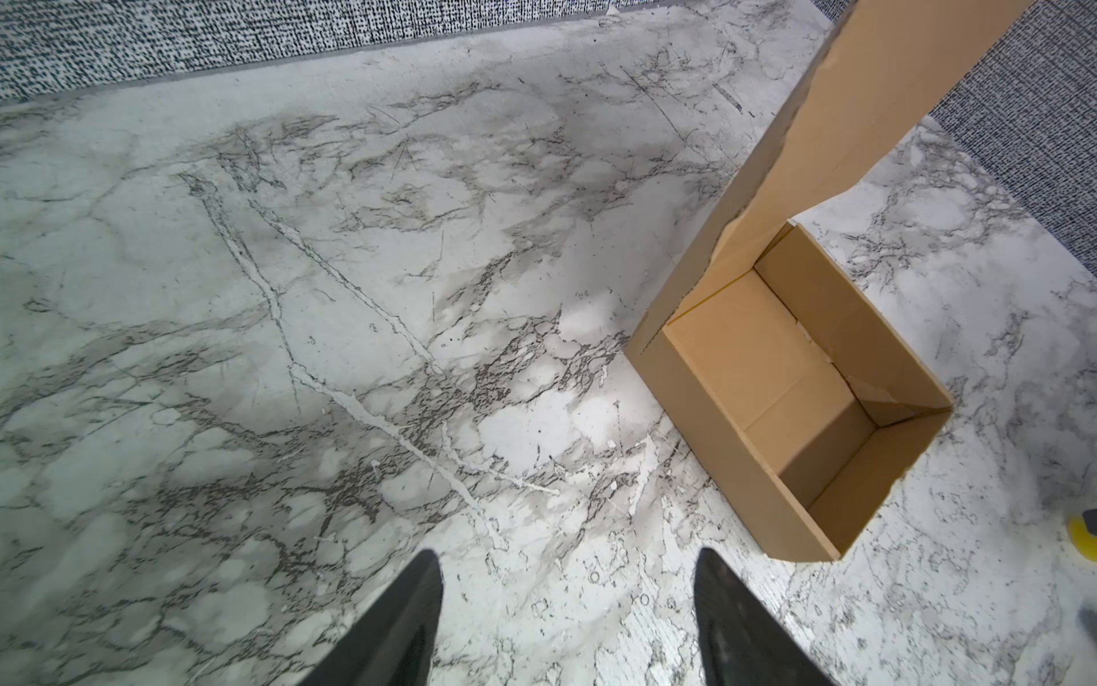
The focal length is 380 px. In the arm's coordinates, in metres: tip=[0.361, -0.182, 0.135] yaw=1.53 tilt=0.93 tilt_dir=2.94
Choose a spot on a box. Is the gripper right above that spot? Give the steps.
Box: pixel (805, 406)
Going straight down, the gripper lands at: (511, 561)
Error right in the picture ≈ 0.213 m
Error up in the picture ≈ 0.094 m
Picture right, in the arm's axes = (cos(yaw), sin(yaw)) = (cos(1.53), sin(1.53)) = (0.041, 0.999)
Picture up, in the arm's axes = (-sin(yaw), cos(yaw)) = (-0.999, 0.041)
Move = error right * picture right + error up * picture up = 0.213 * (0.041, 0.999) + 0.094 * (-0.999, 0.041) = (-0.085, 0.217) m
Goal = tip + move = (0.361, -0.182) + (-0.085, 0.217) = (0.276, 0.035) m
Distance to move = sqrt((-0.085)^2 + 0.217^2) = 0.233 m
Lined up (within 0.02 m)? 0.233 >= 0.02, so no
